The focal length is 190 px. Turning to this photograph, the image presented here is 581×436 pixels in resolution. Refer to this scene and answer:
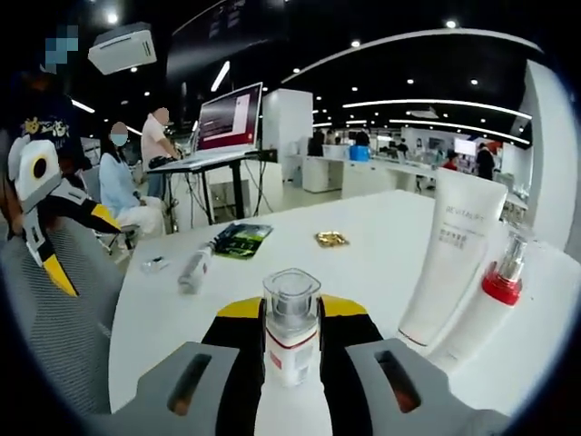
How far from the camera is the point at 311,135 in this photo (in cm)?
464.1

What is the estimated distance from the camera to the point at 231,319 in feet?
0.279

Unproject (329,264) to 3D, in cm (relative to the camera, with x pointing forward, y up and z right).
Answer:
(32.7, -8.8, 6.5)

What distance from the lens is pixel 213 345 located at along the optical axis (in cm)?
6.1

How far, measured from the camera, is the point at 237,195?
2.672 feet

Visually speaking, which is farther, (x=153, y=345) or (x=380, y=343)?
(x=153, y=345)

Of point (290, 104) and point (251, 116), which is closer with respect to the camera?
point (251, 116)

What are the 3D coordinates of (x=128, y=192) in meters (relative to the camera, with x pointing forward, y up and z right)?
(1.136, 0.186, -1.337)

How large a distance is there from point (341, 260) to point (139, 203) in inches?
65.79

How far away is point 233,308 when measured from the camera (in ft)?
0.313

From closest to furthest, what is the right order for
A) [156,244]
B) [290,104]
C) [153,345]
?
[153,345] → [156,244] → [290,104]

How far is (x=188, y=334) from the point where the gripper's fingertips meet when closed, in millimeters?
171

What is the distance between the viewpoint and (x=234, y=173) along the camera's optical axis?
30.38 inches

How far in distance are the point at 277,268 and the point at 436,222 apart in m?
0.259

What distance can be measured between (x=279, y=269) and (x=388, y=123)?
660.4cm

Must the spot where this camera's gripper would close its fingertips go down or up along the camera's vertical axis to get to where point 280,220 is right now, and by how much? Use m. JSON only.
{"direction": "up", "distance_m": 0.041}

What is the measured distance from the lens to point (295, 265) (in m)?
0.327

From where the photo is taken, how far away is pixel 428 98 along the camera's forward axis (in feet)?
10.575

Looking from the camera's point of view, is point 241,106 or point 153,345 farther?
point 241,106

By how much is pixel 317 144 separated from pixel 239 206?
3289mm

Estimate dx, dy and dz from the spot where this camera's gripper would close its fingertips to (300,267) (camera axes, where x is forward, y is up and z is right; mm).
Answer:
(195, -35, 4)

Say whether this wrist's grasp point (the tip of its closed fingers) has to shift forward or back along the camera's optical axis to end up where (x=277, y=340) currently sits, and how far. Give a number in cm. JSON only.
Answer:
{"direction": "back", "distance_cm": 3.4}

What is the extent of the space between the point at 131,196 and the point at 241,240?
4.733ft

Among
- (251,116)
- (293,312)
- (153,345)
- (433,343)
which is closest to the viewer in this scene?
(293,312)

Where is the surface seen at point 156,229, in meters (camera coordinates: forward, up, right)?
(1.322, -0.121, -1.141)

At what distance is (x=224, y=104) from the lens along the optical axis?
62.2 cm

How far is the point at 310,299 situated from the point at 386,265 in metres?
0.274
